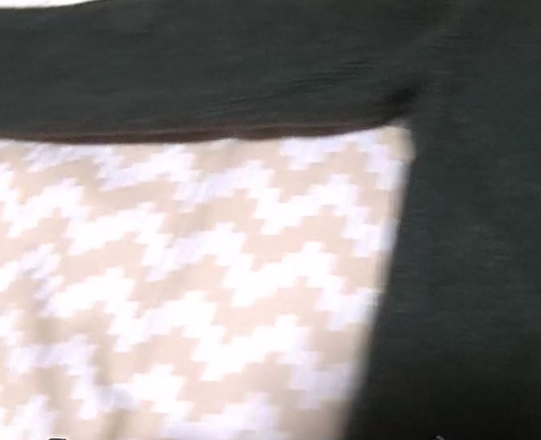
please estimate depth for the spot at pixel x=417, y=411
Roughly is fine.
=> 9 inches.
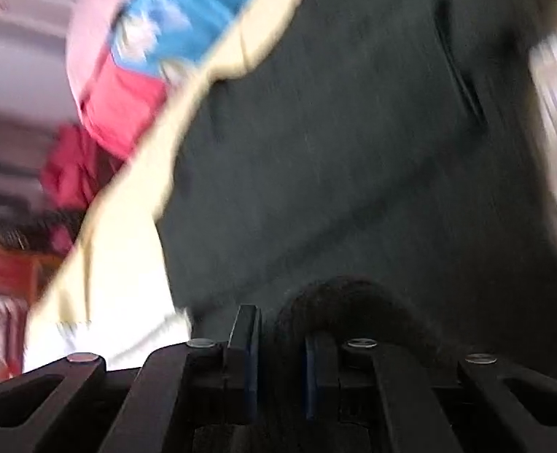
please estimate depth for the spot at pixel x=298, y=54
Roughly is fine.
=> 17 inches.
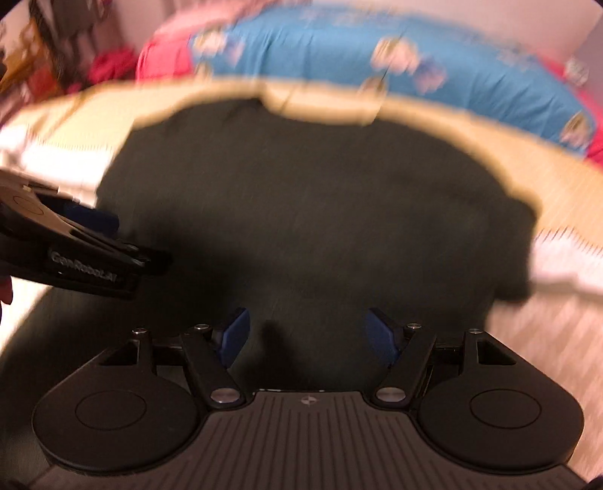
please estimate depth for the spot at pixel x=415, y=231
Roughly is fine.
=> 8 inches.
